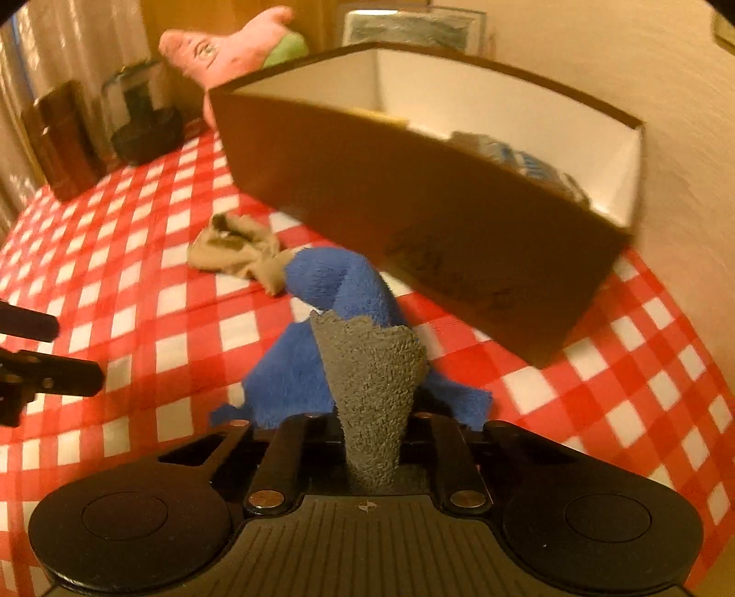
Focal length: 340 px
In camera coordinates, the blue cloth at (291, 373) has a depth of 16 cm.
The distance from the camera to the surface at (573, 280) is 14 cm.
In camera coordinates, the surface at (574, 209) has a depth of 12 cm.
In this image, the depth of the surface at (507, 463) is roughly 7 cm.
